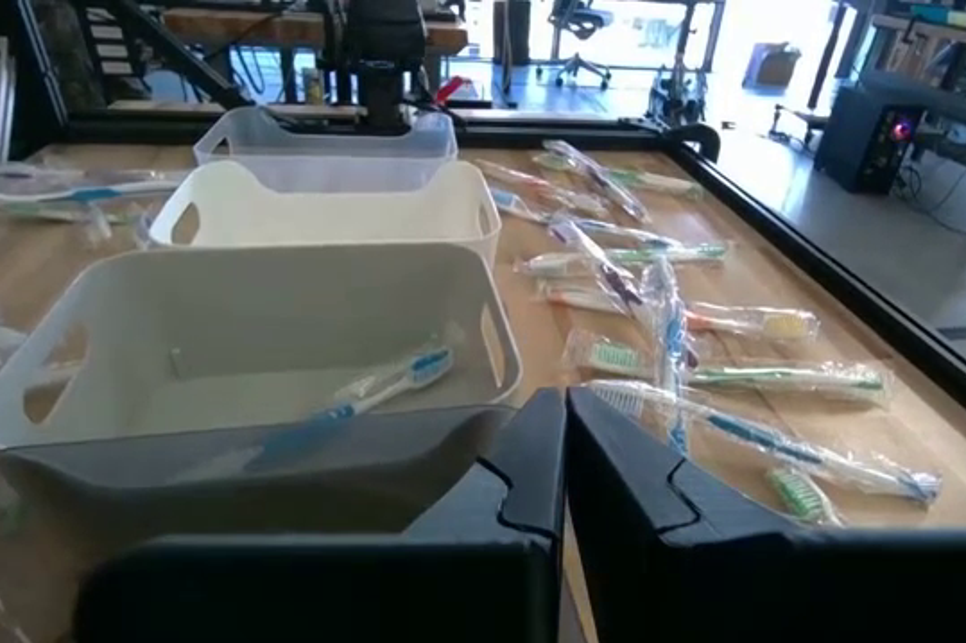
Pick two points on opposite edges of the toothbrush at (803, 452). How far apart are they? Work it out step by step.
True size: about 18.6 cm
Edges: (588, 384), (937, 495)
Size in the image = sqrt((937 - 588)^2 + (495 - 384)^2) = 366 px
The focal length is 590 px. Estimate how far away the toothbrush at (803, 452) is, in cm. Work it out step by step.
Distance = focal length * true size / size in the image = 590 * 18.6 / 366 = 30.0 cm
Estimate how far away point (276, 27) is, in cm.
154.2
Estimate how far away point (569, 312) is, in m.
0.424
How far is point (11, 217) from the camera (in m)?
0.484
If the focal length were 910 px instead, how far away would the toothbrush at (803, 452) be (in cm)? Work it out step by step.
Distance = focal length * true size / size in the image = 910 * 18.6 / 366 = 46.2 cm
